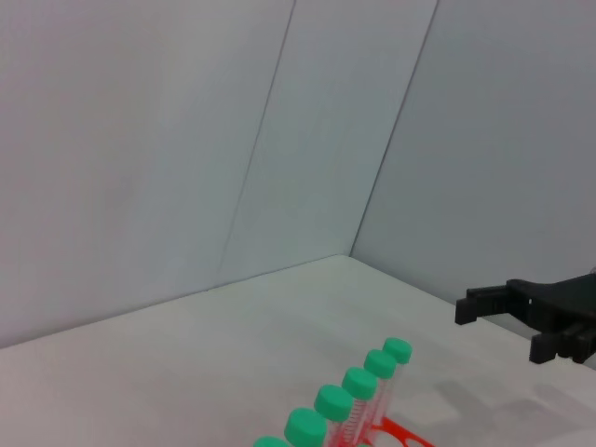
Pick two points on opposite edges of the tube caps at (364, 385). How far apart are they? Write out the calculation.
Actual size: about 2.2 cm
Endpoints: (344, 376), (375, 391)
Size in pixels = sqrt((375 - 344)^2 + (391 - 376)^2) = 34 px
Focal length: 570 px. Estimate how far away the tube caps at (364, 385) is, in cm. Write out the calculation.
Depth = focal length * actual size / size in pixels = 570 * 2.2 / 34 = 36.9 cm
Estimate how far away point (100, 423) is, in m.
0.42
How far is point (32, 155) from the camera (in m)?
0.42
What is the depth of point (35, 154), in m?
0.42
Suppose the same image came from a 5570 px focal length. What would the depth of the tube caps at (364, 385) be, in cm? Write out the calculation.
Depth = focal length * actual size / size in pixels = 5570 * 2.2 / 34 = 360.4 cm
